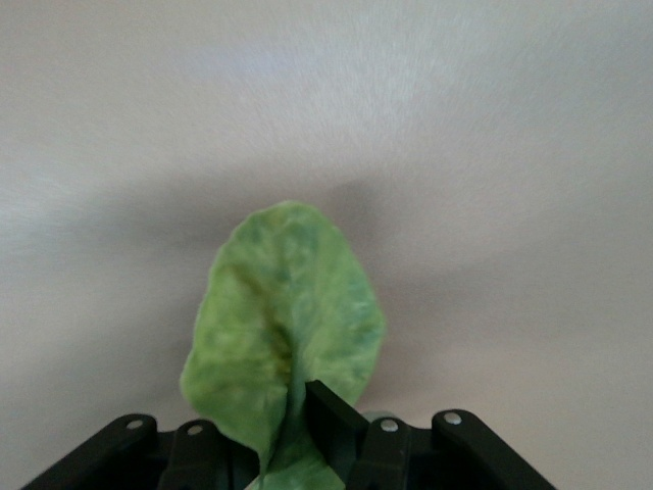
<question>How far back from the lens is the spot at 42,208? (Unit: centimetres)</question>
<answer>17 centimetres</answer>
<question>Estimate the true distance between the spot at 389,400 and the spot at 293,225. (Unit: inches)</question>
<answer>4 inches</answer>
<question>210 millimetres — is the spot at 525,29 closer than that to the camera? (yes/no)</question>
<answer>yes</answer>
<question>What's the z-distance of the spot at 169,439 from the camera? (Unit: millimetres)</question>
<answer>107 millimetres</answer>
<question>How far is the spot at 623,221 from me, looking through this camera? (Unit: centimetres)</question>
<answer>18 centimetres</answer>
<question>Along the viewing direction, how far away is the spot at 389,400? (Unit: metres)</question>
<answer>0.20 metres</answer>
